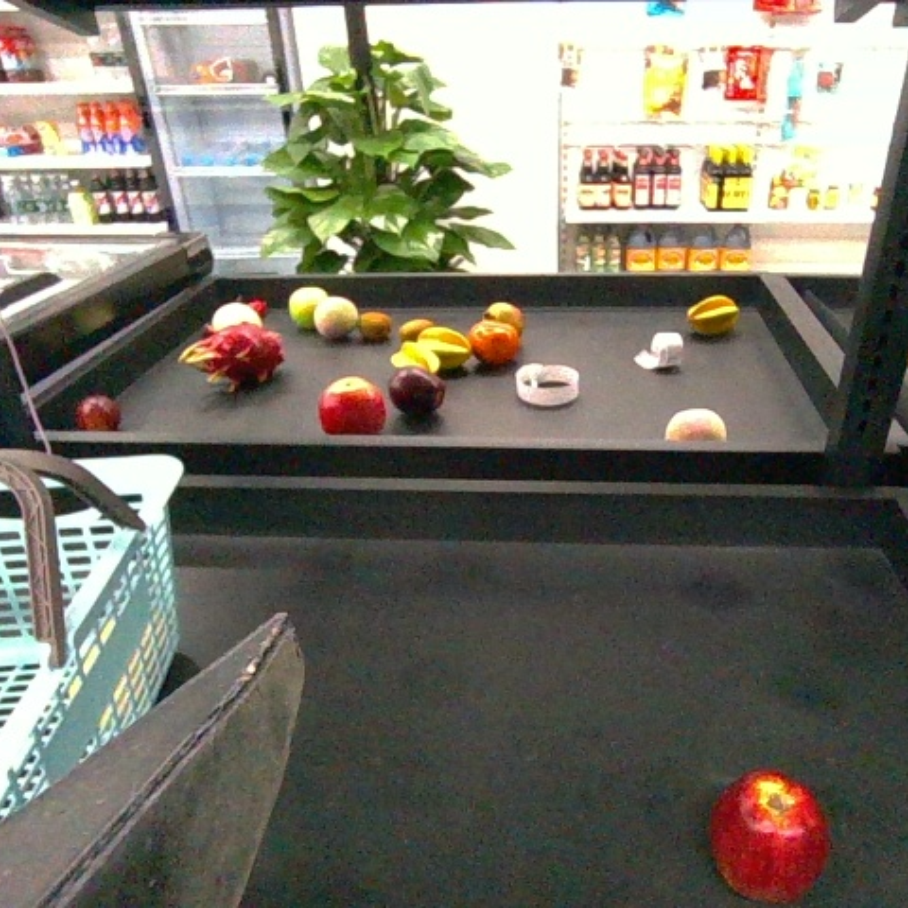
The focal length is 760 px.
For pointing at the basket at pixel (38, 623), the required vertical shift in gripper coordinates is down.
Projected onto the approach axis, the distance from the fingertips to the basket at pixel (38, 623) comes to 251 mm.
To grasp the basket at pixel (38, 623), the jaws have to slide left.
